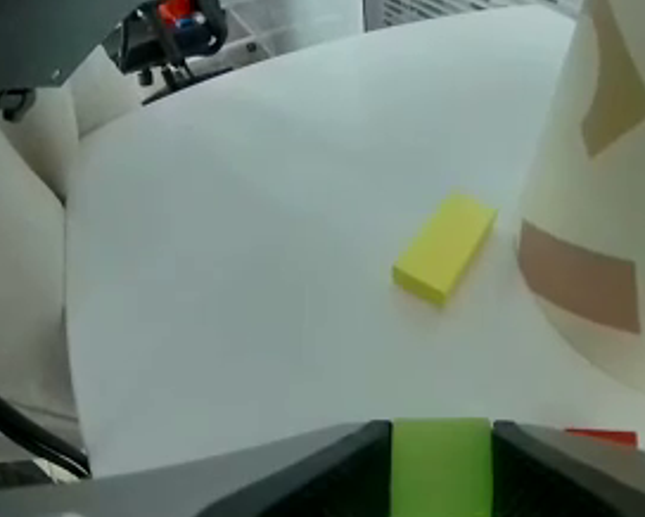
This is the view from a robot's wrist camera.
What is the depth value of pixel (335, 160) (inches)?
about 9.4 inches
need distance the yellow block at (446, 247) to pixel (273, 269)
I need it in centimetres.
about 9.1 centimetres
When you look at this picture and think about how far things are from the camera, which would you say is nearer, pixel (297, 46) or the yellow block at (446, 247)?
the yellow block at (446, 247)
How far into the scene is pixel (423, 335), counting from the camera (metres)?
about 0.158 metres
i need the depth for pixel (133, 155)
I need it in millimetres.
about 285 millimetres
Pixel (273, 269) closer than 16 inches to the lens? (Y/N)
Y
